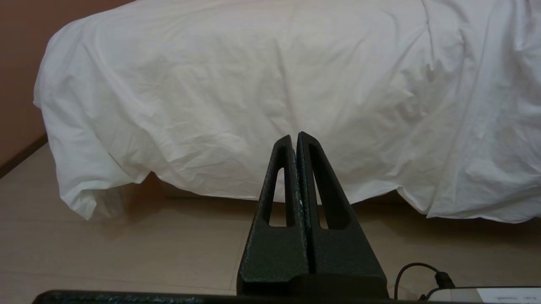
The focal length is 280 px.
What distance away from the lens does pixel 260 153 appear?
2.110ft

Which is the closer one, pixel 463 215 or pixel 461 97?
pixel 461 97

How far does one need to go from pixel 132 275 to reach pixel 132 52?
0.62m

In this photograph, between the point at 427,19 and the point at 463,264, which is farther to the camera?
the point at 463,264

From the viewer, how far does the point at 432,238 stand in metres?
0.80

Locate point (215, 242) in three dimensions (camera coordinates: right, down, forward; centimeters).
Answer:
(-17.5, 27.4, 87.0)

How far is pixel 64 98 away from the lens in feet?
2.14

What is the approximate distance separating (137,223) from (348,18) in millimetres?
907

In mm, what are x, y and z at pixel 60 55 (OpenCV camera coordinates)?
(-518, -246, 673)

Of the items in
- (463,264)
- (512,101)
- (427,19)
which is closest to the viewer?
(512,101)

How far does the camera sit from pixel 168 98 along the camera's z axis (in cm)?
63.9

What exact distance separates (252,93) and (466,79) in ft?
1.40

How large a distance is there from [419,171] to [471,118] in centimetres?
15.2

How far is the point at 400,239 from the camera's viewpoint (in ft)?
2.65

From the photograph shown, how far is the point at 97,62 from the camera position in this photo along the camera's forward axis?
64.1 centimetres

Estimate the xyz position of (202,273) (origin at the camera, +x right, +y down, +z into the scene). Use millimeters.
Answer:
(-197, 338, 791)

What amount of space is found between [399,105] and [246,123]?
0.33m

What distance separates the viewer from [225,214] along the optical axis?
3.126 ft

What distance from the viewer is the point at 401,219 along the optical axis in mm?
863

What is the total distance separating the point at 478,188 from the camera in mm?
553

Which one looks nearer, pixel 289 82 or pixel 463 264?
pixel 289 82

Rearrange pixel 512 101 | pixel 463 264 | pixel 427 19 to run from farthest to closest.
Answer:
pixel 463 264 → pixel 427 19 → pixel 512 101

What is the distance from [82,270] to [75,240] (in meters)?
0.14
